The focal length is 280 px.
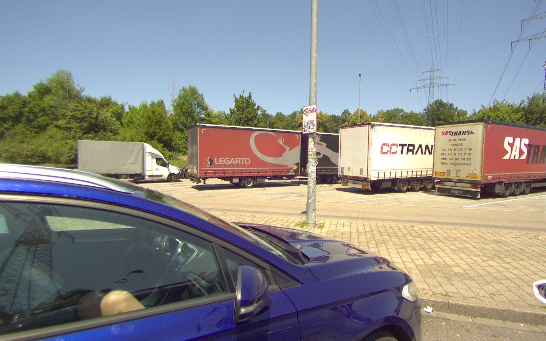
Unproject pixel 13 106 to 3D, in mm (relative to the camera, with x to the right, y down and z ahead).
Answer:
(-35085, -8463, 37510)

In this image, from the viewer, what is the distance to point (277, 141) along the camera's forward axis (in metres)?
20.1

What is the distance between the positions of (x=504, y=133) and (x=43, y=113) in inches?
2172

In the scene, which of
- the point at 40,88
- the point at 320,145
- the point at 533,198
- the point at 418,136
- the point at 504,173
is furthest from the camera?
the point at 40,88

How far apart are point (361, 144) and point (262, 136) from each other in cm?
683

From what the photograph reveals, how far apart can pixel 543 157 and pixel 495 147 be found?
6.59 metres

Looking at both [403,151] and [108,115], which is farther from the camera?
[108,115]

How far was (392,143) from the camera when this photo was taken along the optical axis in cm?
1681

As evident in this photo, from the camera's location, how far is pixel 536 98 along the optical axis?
118 ft

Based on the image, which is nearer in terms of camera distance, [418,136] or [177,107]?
[418,136]

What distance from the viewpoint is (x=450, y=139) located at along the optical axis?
1546cm

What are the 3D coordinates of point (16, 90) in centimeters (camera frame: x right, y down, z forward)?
(-3654, -1119, 3955)

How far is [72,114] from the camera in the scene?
120ft

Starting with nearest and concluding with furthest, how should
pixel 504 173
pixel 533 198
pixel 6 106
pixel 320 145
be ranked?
pixel 533 198
pixel 504 173
pixel 320 145
pixel 6 106

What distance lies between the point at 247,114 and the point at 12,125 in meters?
31.6

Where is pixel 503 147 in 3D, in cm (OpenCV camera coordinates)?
(1264, -136, 1548)

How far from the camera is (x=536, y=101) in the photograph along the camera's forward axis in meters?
35.8

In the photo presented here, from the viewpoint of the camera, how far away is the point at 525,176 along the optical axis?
1718 cm

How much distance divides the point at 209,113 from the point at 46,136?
20507 mm

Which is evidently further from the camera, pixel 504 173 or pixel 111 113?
pixel 111 113

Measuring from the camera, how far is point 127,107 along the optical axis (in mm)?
44472

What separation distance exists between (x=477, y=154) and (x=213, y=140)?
47.8ft

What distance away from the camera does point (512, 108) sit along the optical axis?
36832mm
